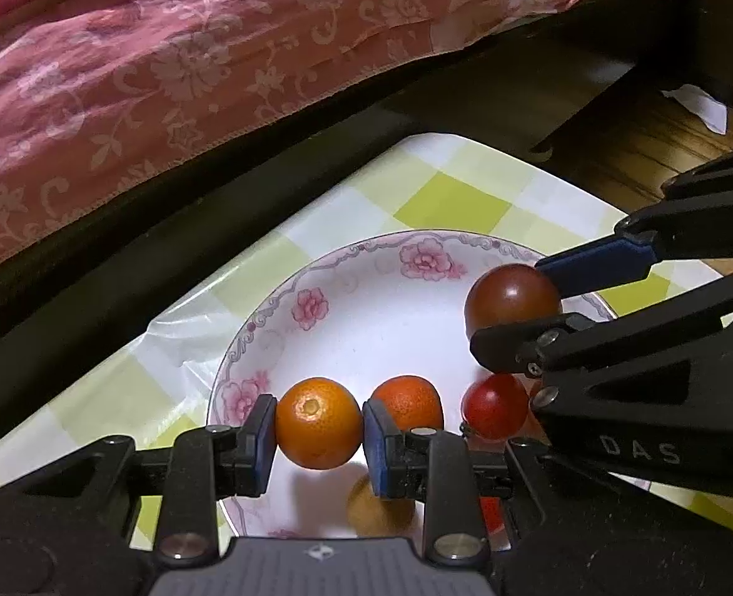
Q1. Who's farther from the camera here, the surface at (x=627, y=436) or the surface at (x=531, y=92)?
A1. surface at (x=531, y=92)

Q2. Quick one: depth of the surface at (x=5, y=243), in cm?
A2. 17.3

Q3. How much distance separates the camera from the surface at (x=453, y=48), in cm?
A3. 32.0

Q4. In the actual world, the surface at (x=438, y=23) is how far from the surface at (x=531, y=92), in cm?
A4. 18.3

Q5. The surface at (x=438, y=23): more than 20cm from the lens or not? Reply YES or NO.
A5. YES

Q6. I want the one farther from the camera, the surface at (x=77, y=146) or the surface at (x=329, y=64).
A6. surface at (x=329, y=64)

